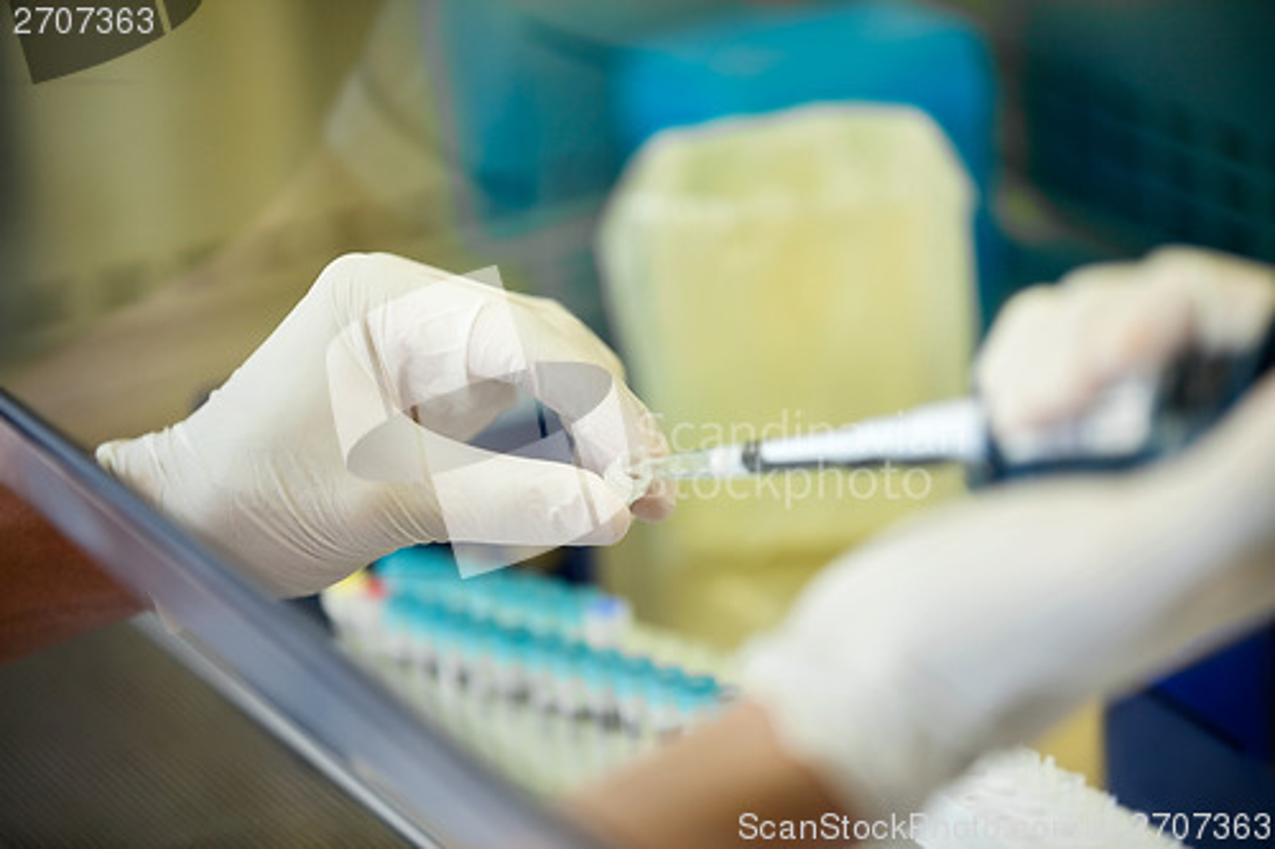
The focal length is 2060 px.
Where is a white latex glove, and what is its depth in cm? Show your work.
Position in the image: (399, 429)
Edge pixels: (103, 465), (638, 404)
Apparent span = sqrt((638 - 103)^2 + (465 - 404)^2) = 538 px
Actual span ≈ 16.0 cm
Distance from the camera = focal length * actual span / apparent span = 2060 * 16.0 / 538 = 61.3 cm
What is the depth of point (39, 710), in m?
0.75
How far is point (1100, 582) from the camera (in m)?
0.45
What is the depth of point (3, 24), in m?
0.74
